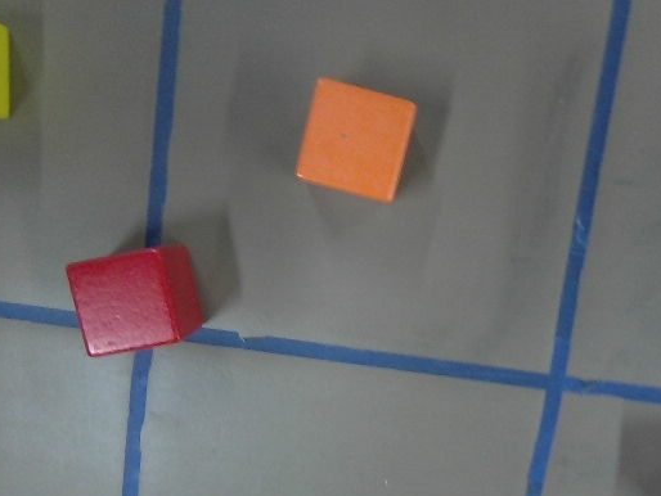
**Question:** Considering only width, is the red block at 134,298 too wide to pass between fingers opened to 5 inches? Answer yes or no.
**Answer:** no

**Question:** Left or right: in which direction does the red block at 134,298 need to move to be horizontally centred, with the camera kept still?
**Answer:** right

